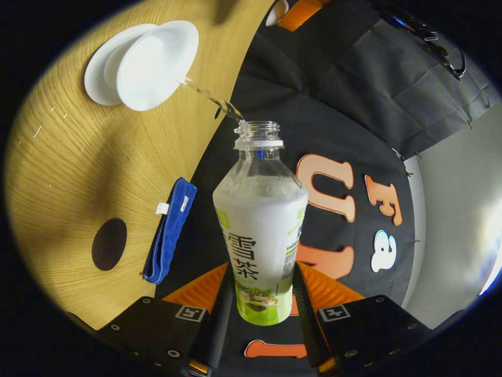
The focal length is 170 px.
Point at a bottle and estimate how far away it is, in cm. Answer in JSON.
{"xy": [260, 226], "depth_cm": 8.1}
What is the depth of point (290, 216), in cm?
8.3
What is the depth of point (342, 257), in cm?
55.2
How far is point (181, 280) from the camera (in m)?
0.428
